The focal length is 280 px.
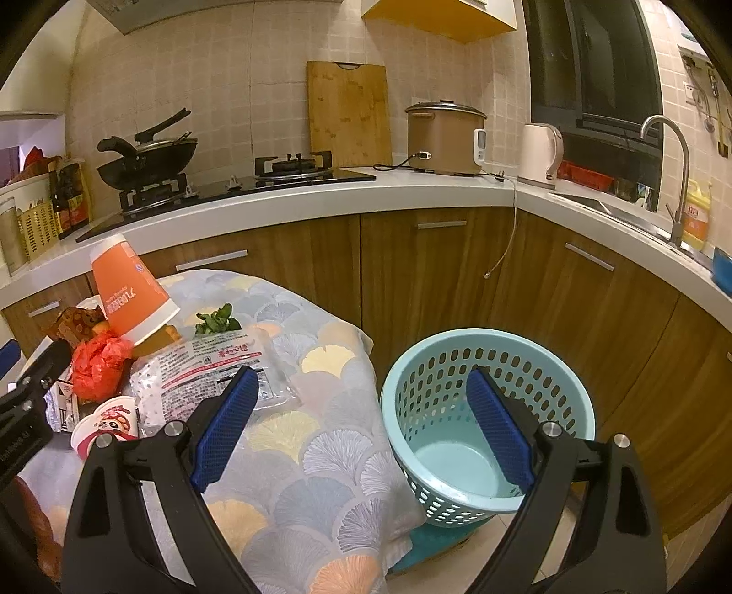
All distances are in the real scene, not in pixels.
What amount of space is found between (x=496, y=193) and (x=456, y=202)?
139 mm

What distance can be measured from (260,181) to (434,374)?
0.586 meters

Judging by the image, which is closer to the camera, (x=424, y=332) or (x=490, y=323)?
(x=424, y=332)

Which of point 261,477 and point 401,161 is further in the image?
point 401,161

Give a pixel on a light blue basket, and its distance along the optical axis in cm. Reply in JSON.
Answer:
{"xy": [446, 455], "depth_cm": 43.8}

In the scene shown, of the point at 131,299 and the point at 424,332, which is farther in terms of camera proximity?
the point at 424,332

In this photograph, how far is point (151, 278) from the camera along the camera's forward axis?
247mm

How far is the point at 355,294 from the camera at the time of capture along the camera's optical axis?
632mm

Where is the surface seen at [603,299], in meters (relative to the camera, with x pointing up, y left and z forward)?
(-0.003, -0.543, 0.472)

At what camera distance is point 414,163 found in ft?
2.712

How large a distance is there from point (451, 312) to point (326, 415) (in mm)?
635

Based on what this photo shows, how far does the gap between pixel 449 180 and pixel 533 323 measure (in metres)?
0.461

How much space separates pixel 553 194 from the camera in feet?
2.031

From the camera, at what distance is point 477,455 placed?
425 millimetres

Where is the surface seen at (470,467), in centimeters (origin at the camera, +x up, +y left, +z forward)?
(-30.2, -18.7, 40.8)

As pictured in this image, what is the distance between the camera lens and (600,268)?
46.9 cm

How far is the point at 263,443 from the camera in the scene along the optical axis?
0.193m

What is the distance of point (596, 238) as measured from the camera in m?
0.454

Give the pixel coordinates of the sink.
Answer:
(627, 217)
